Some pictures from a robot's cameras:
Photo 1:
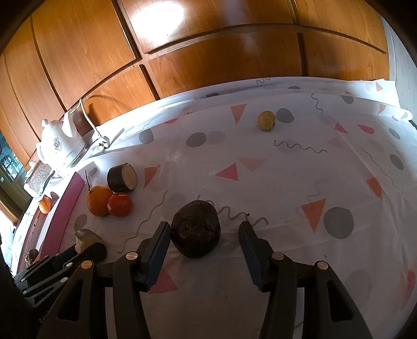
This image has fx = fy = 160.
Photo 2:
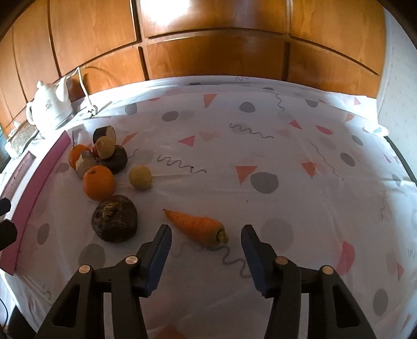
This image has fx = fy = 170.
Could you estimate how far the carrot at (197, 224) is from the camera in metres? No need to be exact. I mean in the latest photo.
0.12 metres

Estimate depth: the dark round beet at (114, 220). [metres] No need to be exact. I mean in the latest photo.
0.12 metres

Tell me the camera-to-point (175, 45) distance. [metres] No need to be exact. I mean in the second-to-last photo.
0.27 metres

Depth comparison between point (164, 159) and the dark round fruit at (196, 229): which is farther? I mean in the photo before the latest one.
Point (164, 159)

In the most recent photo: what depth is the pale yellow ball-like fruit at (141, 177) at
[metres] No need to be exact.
0.16 metres

